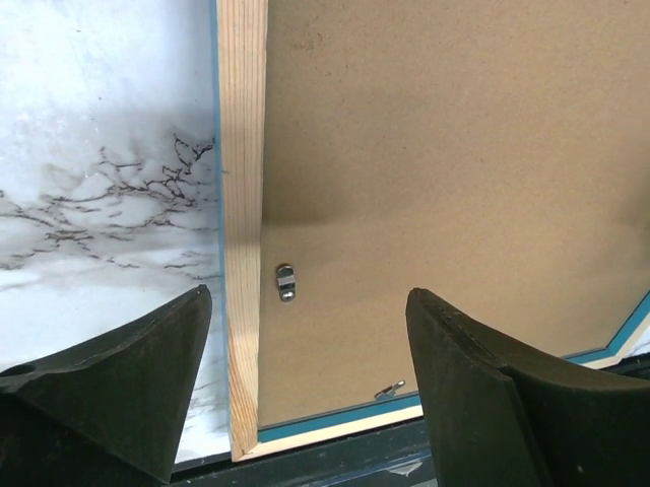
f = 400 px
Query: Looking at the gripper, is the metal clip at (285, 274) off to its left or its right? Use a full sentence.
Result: With the gripper as reference, the metal clip at (285, 274) sits to the left.
